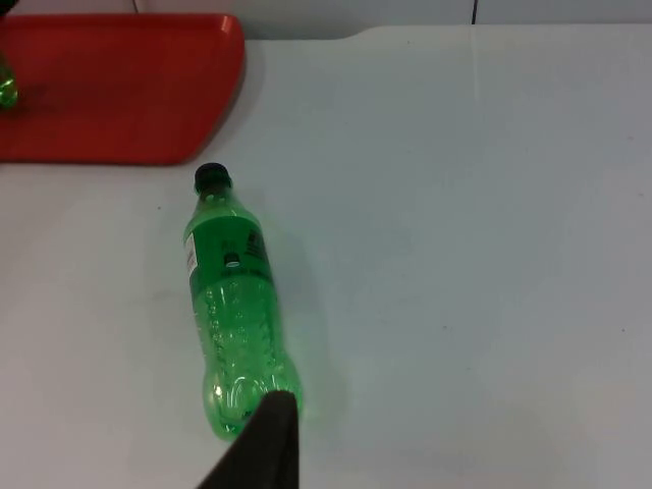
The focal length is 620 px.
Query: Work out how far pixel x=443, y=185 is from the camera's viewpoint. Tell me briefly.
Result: The depth is 55.8 cm.
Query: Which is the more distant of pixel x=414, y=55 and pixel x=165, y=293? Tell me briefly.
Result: Pixel x=414, y=55, by depth.
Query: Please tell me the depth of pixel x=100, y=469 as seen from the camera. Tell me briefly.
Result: Approximately 40.7 cm.
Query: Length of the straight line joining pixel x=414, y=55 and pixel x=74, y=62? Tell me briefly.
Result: About 38.3 cm, straight-line.
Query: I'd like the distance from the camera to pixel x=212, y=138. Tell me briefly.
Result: About 61.9 cm.
